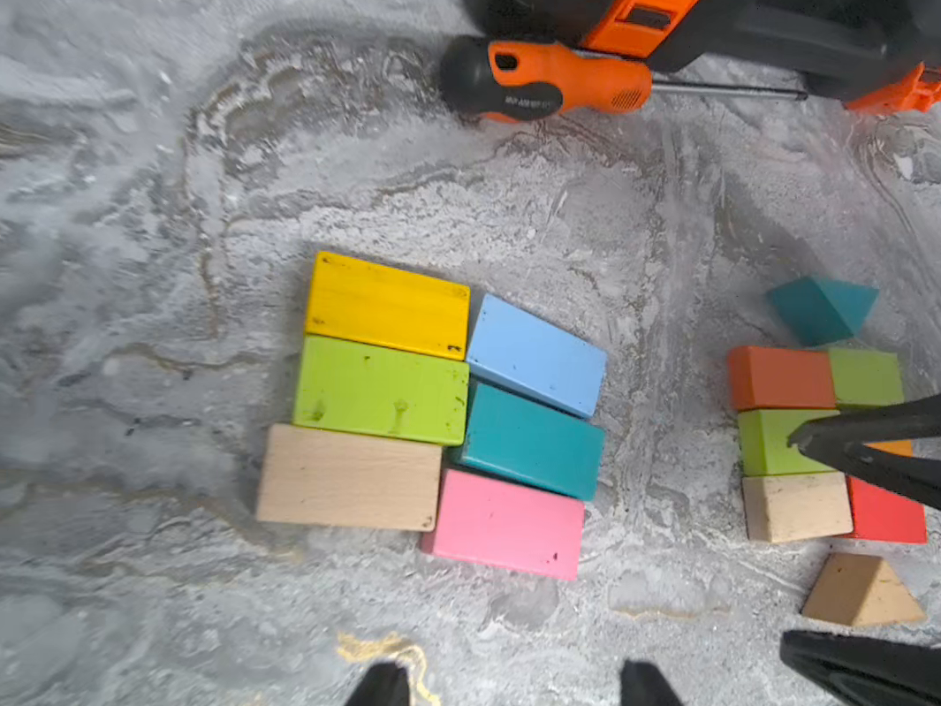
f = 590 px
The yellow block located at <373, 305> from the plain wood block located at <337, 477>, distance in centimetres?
4.8 cm
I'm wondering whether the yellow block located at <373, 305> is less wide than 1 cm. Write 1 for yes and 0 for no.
0
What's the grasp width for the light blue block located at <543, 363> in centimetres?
2.5 cm
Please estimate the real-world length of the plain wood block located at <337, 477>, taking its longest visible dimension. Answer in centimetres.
4.9 cm
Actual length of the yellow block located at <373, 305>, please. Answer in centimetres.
4.8 cm
